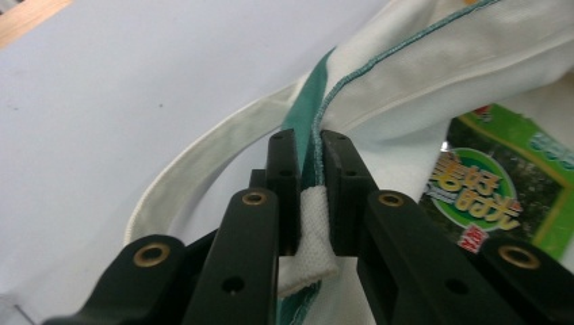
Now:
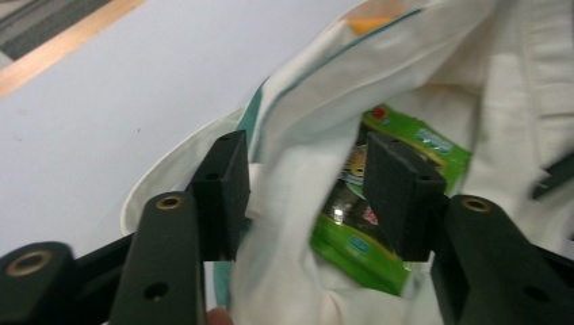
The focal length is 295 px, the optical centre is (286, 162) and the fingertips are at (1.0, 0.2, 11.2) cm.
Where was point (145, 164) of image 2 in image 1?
[167, 153]
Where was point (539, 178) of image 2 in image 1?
out of view
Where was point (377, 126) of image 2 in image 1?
[474, 124]
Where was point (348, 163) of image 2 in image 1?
[435, 171]
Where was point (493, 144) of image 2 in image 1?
out of view
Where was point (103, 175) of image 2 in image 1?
[114, 163]
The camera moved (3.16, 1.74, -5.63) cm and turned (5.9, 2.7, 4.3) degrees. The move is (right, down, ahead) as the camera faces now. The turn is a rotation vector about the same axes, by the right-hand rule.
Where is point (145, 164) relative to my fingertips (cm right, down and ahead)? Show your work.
Match in image 1: (167, 153)
Lens distortion: small
Corrected for the turn = (167, 153) rotated by (-5.9, -2.7, -4.3) degrees = (151, 193)
Shift in y = 193 − 164 = 29 px
Pixels from centre = 193 − 162 = 31 px
Depth = (focal length × move down − pixels from centre × move ahead) / shift = (295 × 1.74 − 31 × (-5.63)) / 29 = (513.3 − (-174.53)) / 29 = 687.83 / 29 = 23.7 cm
Right of the camera = (x − centre x) × depth / focal length = (145 − 286) × 23.7 / 295 = -11.3 cm
Down from the camera = (y − centre y) × depth / focal length = (164 − 162) × 23.7 / 295 = 0.2 cm
Offset = (right, down, depth) − fingertips = (-11.3, 0.2, 23.7) − (1.0, 0.2, 11.2) = (-12.3, 0.0, 12.5) cm
Would the fingertips close on that exact spot? no
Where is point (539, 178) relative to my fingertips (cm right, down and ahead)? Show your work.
Match in image 1: out of view, so can't triangulate
Depth by eye ≈ 20.3 cm
Right of the camera ≈ 17.6 cm
Down from the camera ≈ 1.1 cm
Offset = (right, down, depth) − fingertips = (17.6, 1.1, 20.3) − (1.0, 0.2, 11.2) = (16.6, 0.9, 9.1) cm
Would the fingertips close on that exact spot? no
